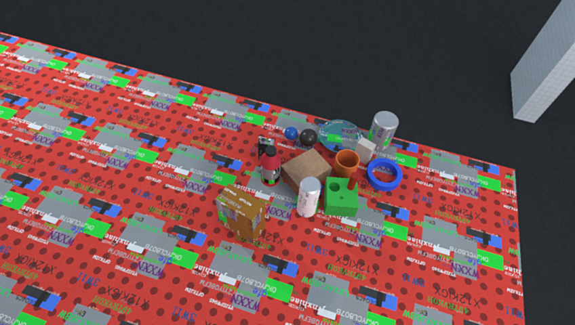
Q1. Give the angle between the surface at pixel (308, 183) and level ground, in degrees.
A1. 0 deg.

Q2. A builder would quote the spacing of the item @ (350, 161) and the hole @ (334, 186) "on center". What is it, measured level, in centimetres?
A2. 10.5 cm.

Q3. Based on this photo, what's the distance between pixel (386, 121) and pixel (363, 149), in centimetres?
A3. 10.7 cm.

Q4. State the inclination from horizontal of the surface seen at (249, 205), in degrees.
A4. 0 deg.

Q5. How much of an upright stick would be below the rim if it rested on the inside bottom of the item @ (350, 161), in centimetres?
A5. 5.4 cm.

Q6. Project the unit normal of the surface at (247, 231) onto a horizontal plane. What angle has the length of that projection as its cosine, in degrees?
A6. 0 deg.

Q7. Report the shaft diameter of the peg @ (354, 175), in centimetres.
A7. 2.1 cm.

